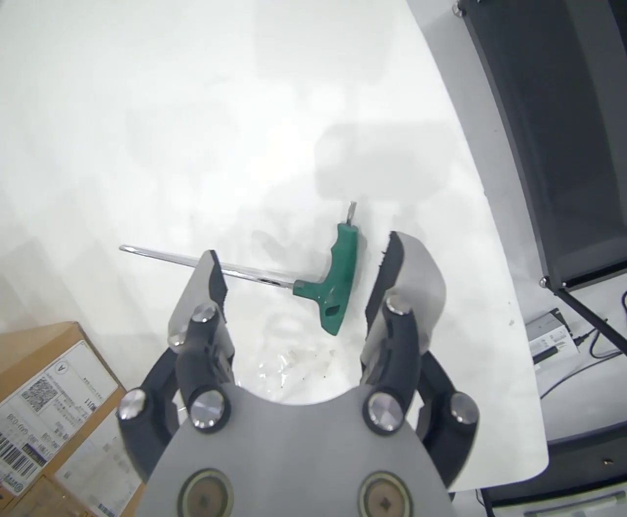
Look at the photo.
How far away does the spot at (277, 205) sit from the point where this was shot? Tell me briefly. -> Roughly 148 mm from the viewpoint.
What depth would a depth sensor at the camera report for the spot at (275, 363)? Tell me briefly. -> Depth: 201 mm.
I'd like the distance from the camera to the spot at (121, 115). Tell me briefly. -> Roughly 150 mm from the viewpoint.
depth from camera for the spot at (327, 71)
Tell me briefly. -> 116 mm, roughly.
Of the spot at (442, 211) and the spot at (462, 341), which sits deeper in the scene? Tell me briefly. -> The spot at (462, 341) is the more distant one.
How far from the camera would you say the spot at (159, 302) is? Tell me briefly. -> 205 mm from the camera.
